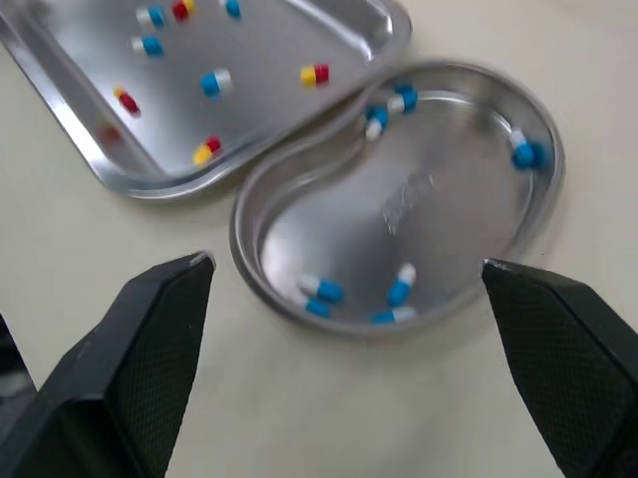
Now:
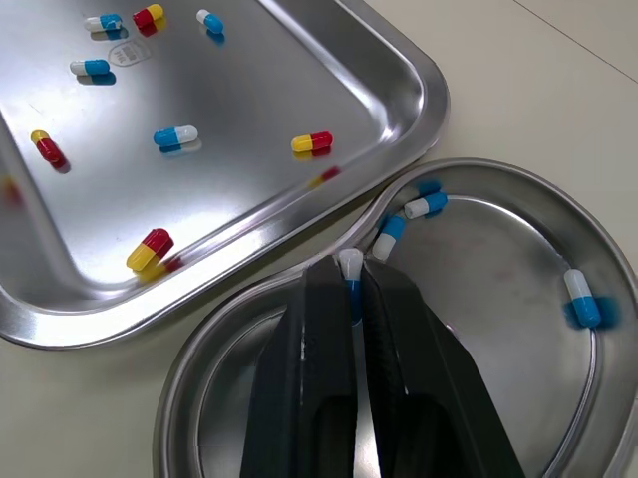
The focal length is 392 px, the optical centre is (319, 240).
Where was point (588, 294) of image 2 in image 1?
[524, 142]
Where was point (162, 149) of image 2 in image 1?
[206, 93]
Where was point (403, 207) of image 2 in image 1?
[385, 104]
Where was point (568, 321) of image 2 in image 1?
[514, 165]
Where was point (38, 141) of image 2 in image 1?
[119, 97]
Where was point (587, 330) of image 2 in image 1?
[528, 169]
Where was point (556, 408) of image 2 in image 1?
[507, 219]
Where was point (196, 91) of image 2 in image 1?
[225, 52]
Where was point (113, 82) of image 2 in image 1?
[163, 53]
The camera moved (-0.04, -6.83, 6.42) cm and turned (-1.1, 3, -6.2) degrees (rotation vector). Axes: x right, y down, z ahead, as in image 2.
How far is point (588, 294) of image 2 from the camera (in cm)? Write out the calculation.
Match in image 1: (524, 142)
Lens distortion: small
Without the rotation = (524, 142) rotated by (1.1, -3, 6.2) degrees = (509, 158)
Parallax in y = 158 − 294 = -136 px
Pixels from centre = 158 − 240 = -82 px
Depth = (focal length × move down − pixels from centre × move ahead) ÷ parallax = (392 × (-6.83) − (-82) × 6.42) ÷ (-136) = (-2677.36 − (-526.44)) ÷ (-136) = -2150.92 ÷ (-136) = 15.8 cm
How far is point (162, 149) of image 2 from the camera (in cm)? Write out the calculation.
Match in image 1: (206, 93)
Lens distortion: small
Without the rotation = (206, 93) rotated by (1.1, -3, 6.2) degrees = (200, 69)
Parallax in y = 69 − 149 = -80 px
Pixels from centre = 69 − 240 = -171 px
Depth = (focal length × move down − pixels from centre × move ahead) ÷ parallax = (392 × (-6.83) − (-171) × 6.42) ÷ (-80) = (-2677.36 − (-1097.82)) ÷ (-80) = -1579.54 ÷ (-80) = 19.7 cm
